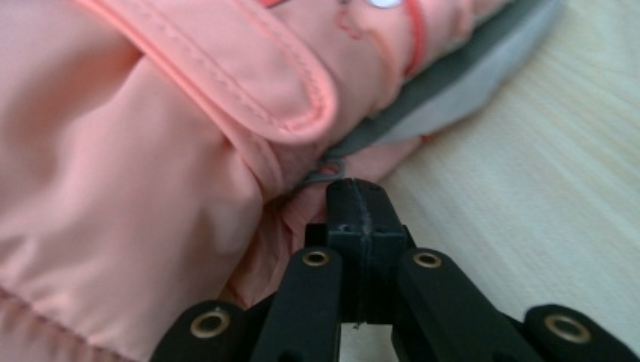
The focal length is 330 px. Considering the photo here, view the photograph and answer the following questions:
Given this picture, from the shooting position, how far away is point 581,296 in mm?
102

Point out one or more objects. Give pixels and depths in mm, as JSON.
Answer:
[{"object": "pink fabric", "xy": [151, 151], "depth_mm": 74}]

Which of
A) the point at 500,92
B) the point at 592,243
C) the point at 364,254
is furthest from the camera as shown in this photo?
the point at 500,92

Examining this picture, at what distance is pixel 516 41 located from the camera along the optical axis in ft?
0.400

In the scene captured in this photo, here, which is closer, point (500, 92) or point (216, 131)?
point (216, 131)

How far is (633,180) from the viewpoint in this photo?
0.111m

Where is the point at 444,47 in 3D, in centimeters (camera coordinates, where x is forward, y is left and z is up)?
(11.1, -4.3, 4.5)

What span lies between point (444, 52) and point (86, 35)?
0.108 metres

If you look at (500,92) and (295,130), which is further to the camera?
(500,92)

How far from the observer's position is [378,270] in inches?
3.00

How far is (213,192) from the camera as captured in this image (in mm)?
80

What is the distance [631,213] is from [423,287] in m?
0.097

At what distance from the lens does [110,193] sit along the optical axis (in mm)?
70

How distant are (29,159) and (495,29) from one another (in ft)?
0.489

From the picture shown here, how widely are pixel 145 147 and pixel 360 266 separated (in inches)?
2.20

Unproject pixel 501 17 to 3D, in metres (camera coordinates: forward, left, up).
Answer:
(0.125, -0.070, 0.063)

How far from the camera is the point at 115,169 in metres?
0.071

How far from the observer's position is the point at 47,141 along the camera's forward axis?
7.1 cm
